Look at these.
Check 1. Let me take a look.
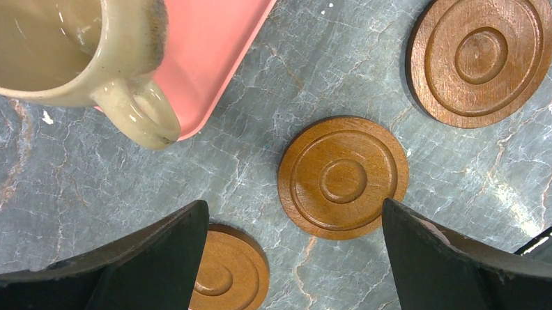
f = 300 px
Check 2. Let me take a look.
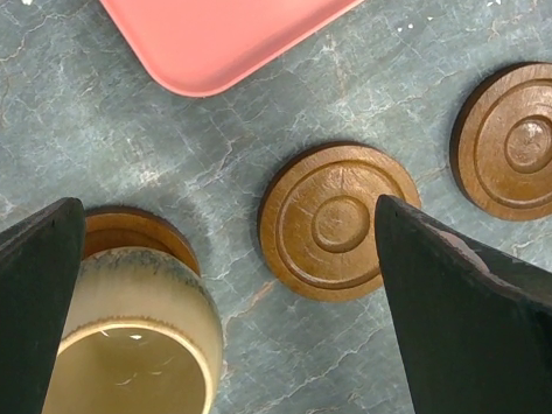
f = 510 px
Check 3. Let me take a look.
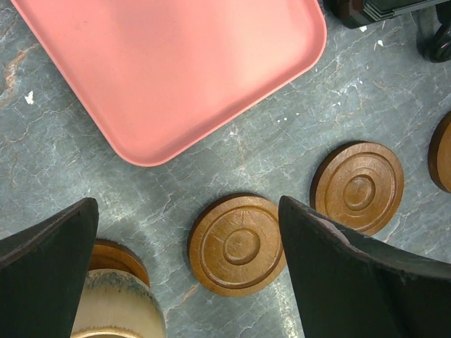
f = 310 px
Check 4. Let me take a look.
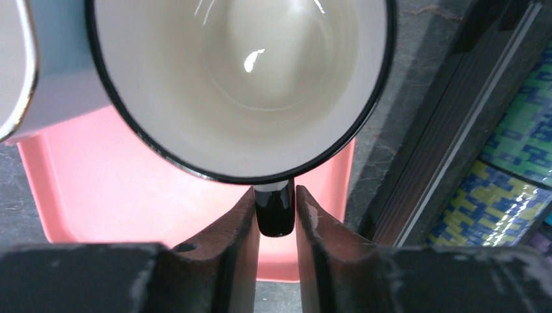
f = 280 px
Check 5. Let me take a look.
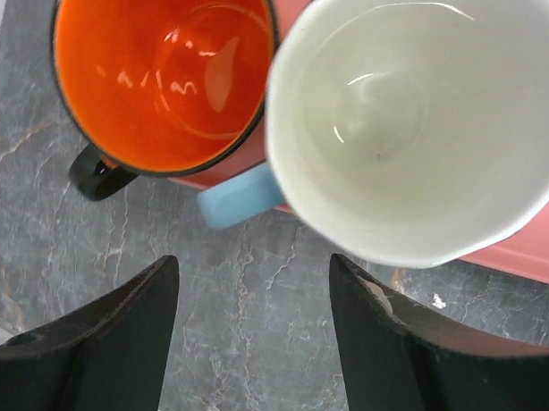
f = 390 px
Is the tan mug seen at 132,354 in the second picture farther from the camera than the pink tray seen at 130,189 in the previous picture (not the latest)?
Yes.
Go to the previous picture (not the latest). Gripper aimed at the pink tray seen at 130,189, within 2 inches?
No.
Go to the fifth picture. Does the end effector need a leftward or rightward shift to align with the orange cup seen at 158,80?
Left.
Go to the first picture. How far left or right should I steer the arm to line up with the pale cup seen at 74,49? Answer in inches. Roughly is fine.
6 inches left.
